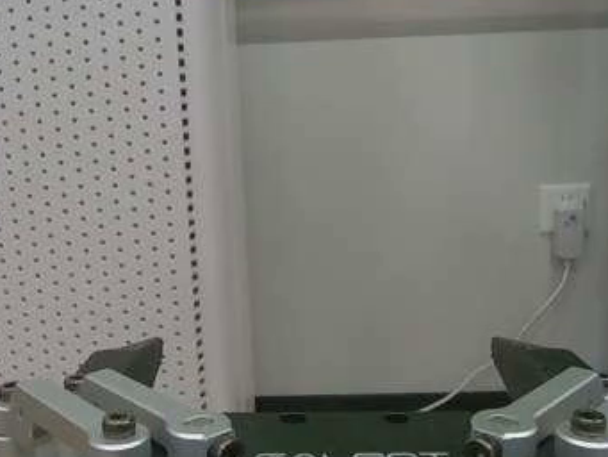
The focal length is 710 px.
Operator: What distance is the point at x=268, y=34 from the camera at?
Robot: approximately 115.2cm
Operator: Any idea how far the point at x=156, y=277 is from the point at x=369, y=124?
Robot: approximately 59.4cm
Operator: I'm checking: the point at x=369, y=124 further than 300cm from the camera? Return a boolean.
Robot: false
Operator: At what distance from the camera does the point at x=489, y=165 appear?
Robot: approximately 119.6cm
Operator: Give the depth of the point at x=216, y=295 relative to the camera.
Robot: approximately 71.8cm
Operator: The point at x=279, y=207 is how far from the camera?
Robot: approximately 122.2cm
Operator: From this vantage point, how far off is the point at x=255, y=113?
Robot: approximately 118.1cm
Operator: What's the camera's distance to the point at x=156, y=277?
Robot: approximately 69.9cm
